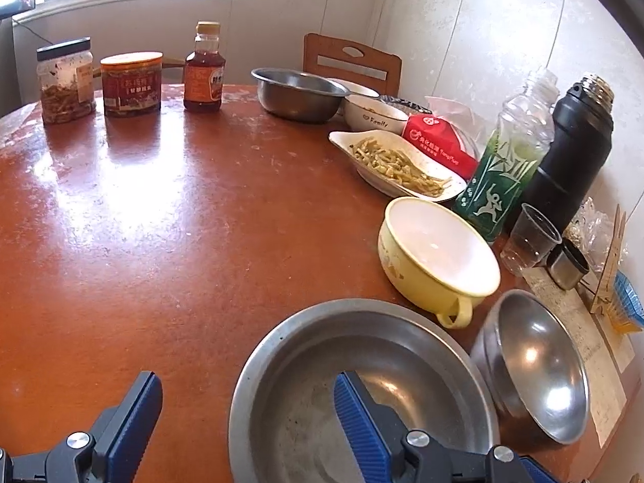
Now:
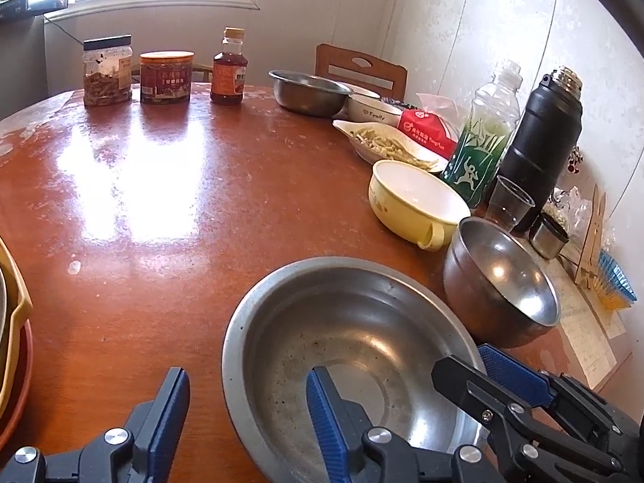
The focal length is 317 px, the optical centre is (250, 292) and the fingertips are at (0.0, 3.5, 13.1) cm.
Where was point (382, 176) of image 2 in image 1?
[395, 225]
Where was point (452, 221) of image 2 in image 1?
[483, 292]
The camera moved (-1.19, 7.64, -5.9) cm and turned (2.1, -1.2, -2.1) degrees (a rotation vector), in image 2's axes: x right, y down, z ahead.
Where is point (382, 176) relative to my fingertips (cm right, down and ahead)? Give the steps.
In image 1: (395, 225)
Lens distortion: too large to triangulate
Depth by eye ≈ 29.3 cm
Right of the camera ≈ 13.7 cm
Down from the camera ≈ -12.2 cm
From the fingertips = (right, down, depth) − fingertips = (13.7, -12.2, 29.3) − (0.0, 3.5, 13.1) = (13.7, -15.7, 16.2) cm
Would closing now pinch that exact spot? no
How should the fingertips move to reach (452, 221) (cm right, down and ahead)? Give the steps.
In image 1: (483, 292)
Lens distortion: too large to triangulate
Depth by eye ≈ 23.8 cm
Right of the camera ≈ 18.2 cm
Down from the camera ≈ -6.4 cm
From the fingertips = (right, down, depth) − fingertips = (18.2, -6.4, 23.8) − (0.0, 3.5, 13.1) = (18.2, -9.9, 10.7) cm
Would closing now pinch that exact spot? no
